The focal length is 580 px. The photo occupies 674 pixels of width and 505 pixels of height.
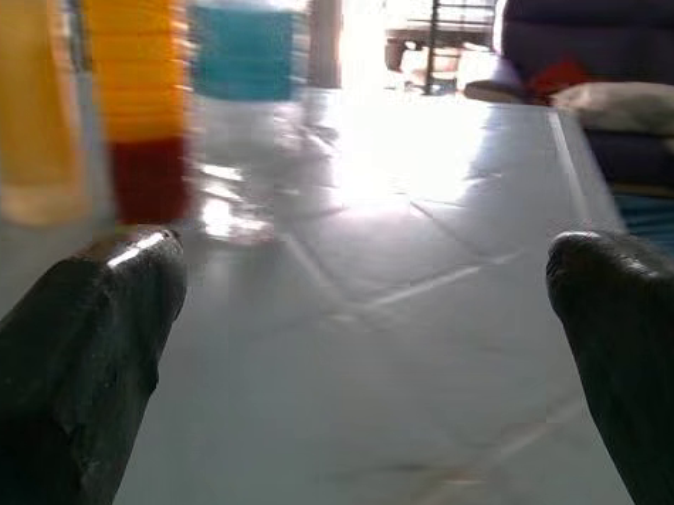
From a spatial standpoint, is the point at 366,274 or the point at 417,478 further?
the point at 366,274

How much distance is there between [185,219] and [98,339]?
326 mm

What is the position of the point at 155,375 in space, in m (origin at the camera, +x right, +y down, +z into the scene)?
(-0.029, 0.019, 0.091)

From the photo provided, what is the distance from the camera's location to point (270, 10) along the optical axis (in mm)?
304

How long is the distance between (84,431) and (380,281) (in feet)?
0.858

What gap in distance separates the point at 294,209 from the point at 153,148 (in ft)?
0.340

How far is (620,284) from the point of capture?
0.081 meters

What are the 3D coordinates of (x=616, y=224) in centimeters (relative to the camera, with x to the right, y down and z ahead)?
(19.3, -2.0, 39.8)

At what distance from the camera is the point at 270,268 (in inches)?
12.94

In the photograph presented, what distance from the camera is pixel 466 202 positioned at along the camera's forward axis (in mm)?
433

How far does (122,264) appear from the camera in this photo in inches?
3.05

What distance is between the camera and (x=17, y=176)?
363mm

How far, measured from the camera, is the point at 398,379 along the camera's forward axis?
0.806 feet

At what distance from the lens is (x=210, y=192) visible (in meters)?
0.376

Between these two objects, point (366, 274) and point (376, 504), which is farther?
point (366, 274)

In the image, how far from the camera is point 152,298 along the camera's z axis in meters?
0.087

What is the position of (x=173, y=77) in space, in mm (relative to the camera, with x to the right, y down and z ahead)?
(-100, -108, 340)

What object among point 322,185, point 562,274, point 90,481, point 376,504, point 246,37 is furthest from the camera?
point 322,185

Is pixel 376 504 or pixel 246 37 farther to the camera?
pixel 246 37

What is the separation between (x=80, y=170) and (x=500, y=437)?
30.7 centimetres

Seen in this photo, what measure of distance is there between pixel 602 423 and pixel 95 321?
72 mm

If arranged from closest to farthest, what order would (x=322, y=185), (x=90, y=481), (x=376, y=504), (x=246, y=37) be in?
(x=90, y=481), (x=376, y=504), (x=246, y=37), (x=322, y=185)

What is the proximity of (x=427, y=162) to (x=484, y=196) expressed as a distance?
0.086 m
